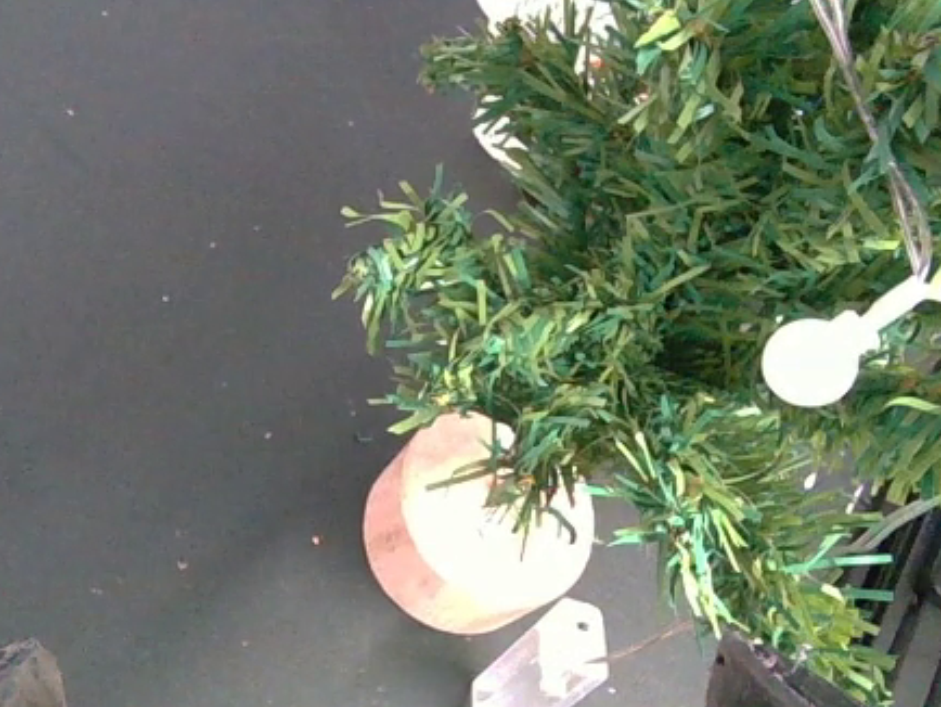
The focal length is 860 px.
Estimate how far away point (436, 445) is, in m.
0.371
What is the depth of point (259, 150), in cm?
48.4
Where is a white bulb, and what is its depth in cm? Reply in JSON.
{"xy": [809, 361], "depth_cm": 14.9}
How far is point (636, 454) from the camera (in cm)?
15.7
